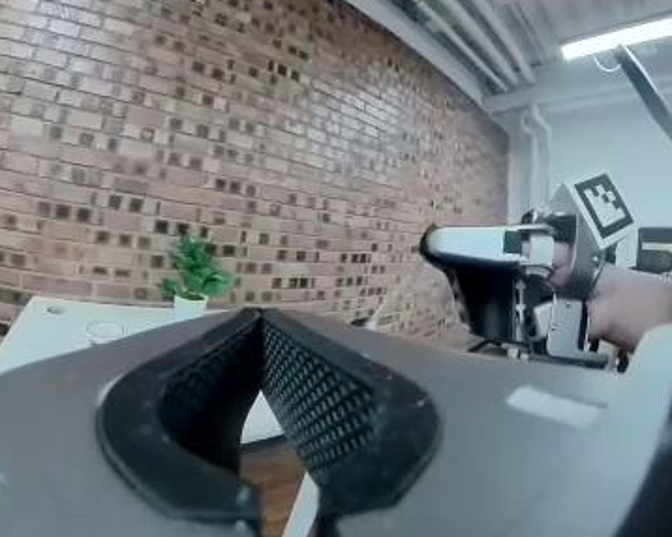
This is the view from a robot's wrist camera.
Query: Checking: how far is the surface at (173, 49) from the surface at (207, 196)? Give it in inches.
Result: That's roughly 21.9 inches.
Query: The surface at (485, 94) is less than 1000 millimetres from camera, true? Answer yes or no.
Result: no
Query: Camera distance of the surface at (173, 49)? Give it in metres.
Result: I'd say 0.658 metres.
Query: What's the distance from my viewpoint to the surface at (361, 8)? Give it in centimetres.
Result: 118.9 centimetres or so.
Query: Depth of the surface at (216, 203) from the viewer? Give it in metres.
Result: It's roughly 0.927 metres from the lens.
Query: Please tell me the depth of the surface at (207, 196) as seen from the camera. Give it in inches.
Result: 35.3 inches from the camera.
